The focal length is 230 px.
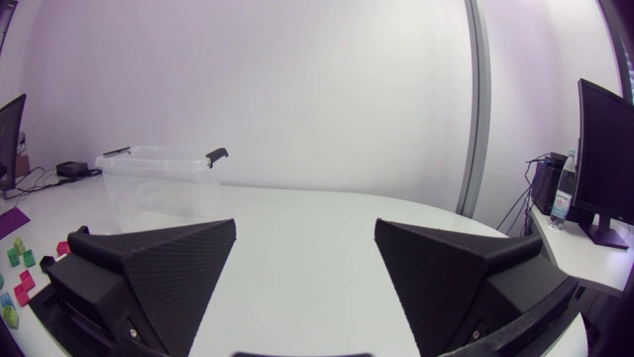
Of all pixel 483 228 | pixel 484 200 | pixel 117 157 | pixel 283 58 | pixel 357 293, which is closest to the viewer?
pixel 357 293

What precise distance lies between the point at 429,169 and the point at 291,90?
0.611m

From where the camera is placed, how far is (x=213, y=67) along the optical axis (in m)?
0.711

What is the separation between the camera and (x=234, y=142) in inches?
30.71

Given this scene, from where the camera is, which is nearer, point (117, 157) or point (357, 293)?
point (357, 293)

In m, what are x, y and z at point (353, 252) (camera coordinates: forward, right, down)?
(0.424, 0.091, 0.171)

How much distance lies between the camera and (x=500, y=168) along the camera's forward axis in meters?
0.798

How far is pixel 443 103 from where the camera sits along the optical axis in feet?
2.486

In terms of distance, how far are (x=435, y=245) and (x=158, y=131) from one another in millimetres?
964

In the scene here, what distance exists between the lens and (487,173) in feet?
2.635

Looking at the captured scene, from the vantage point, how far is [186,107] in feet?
2.438

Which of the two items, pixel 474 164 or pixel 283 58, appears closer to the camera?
pixel 474 164

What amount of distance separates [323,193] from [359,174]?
0.508ft

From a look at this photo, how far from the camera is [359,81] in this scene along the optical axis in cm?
73.9

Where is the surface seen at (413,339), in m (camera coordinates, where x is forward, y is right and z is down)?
(0.203, 0.136, 0.222)

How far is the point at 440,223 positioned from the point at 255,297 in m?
0.525

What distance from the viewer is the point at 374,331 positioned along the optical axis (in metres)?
0.226

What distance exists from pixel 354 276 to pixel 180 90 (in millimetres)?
829

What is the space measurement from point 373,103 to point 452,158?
1.364 feet

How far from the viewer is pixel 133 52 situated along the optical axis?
2.179 ft

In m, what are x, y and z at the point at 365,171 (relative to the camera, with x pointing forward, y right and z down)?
(0.812, 0.210, 0.014)

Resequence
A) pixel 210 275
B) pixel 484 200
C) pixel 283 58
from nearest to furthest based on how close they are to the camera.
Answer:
1. pixel 210 275
2. pixel 283 58
3. pixel 484 200
